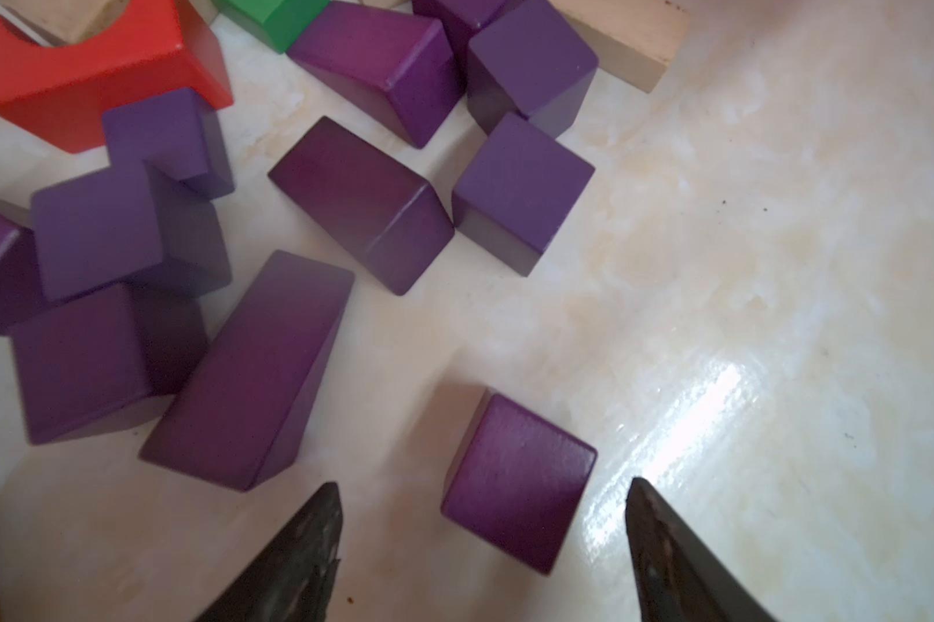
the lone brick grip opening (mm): 31
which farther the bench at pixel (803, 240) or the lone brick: bench
